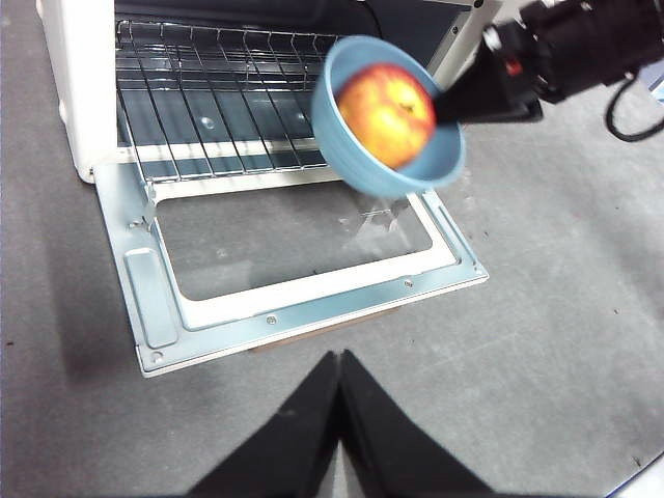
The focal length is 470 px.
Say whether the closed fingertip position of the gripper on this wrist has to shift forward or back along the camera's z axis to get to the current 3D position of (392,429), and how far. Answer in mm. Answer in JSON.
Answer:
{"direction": "back", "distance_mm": 43}

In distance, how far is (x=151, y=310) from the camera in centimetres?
29.9

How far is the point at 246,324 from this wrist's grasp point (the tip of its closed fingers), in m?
0.203

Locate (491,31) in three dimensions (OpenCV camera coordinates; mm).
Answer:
(101, -145, 315)

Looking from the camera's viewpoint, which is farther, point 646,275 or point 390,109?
point 646,275

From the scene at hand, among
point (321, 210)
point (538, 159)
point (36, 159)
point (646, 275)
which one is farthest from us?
point (538, 159)

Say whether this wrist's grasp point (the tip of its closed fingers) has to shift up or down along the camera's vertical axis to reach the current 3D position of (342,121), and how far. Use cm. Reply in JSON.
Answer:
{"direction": "up", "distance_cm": 11.7}

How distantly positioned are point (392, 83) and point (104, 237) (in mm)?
245

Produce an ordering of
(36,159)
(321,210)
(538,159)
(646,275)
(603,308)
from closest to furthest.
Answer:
(36,159), (321,210), (603,308), (646,275), (538,159)

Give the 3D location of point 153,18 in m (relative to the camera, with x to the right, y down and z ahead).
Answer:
(-0.162, -0.202, 0.412)

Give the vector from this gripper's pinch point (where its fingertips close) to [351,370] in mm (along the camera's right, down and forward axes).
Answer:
(2, -3, -18)

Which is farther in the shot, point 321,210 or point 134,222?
point 321,210

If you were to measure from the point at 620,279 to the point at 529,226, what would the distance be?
127mm

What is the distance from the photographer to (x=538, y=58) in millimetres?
309

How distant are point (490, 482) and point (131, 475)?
25.7 centimetres

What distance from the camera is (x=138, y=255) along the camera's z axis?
1.049ft

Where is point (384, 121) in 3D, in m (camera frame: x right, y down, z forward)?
(0.032, -0.092, 0.340)

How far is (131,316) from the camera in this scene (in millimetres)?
293

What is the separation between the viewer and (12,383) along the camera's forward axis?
0.941 ft

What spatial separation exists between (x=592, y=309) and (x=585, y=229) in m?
0.123

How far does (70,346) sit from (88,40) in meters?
0.189

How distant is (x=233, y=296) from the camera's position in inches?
12.86

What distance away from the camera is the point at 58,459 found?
0.275 m

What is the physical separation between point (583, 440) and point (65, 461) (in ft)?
1.318

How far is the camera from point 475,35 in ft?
1.247

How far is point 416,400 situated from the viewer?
14.91 inches
